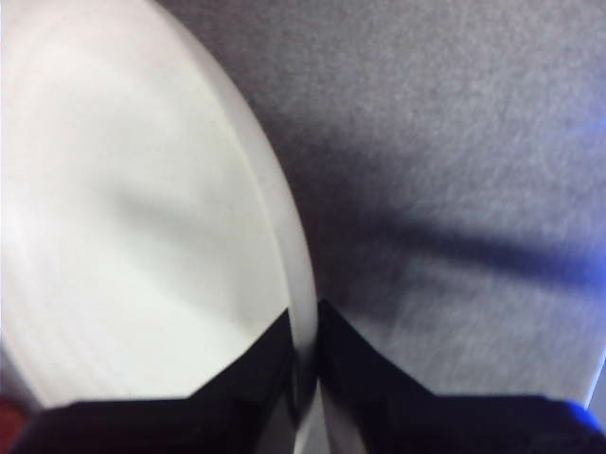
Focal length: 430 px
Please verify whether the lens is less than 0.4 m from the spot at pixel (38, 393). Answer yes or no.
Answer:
yes
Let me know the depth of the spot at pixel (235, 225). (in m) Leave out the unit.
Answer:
0.150
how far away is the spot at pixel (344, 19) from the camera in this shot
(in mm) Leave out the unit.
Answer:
139
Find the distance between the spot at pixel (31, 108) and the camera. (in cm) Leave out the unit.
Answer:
17.4
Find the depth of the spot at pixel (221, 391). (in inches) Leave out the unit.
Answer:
3.2
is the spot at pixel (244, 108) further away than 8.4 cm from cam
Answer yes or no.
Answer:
yes
